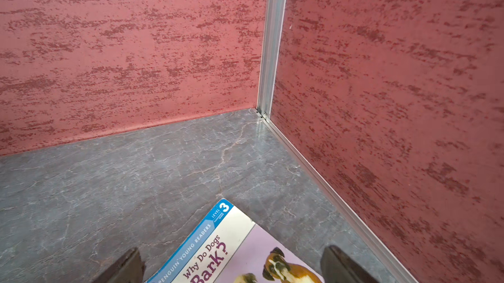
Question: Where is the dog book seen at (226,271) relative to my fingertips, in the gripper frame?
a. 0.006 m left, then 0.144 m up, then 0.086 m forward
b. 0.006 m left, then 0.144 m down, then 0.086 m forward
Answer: b

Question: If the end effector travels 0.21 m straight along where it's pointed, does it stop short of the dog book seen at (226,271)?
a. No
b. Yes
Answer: a

